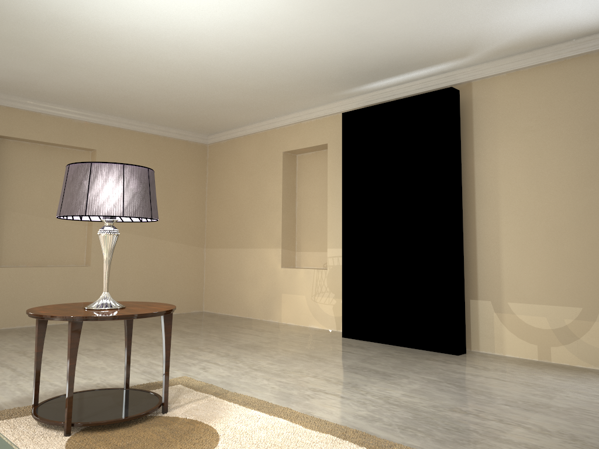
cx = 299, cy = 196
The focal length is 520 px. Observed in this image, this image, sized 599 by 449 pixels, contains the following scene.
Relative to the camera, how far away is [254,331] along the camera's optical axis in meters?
5.13

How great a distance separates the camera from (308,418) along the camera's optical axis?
2.41m

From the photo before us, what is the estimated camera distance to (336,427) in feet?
7.54

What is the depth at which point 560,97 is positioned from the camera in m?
3.88

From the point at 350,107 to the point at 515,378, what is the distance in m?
3.00

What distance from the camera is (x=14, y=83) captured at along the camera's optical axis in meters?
4.95

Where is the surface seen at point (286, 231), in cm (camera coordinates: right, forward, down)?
(-15, 596, 40)

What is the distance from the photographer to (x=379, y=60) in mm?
4271

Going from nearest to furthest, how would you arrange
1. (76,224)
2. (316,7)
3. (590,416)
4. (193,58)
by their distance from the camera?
(590,416) < (316,7) < (193,58) < (76,224)

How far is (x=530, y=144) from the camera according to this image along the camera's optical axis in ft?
13.2

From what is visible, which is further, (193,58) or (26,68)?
(26,68)

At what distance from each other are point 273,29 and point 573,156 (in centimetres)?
237

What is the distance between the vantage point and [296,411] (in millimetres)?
2519

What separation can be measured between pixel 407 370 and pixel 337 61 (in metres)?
2.47

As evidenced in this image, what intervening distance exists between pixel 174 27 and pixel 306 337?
9.55 ft

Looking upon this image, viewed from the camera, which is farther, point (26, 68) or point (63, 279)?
point (63, 279)

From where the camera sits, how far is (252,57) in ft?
13.8

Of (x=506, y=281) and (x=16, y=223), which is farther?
(x=16, y=223)

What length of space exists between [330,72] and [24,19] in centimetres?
239

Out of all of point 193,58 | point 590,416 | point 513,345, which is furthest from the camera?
point 193,58

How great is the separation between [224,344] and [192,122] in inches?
118

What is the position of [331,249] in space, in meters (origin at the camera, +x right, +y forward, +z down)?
(0.34, 5.35, 0.55)

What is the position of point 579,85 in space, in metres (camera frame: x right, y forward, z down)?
(2.05, 3.80, -0.82)
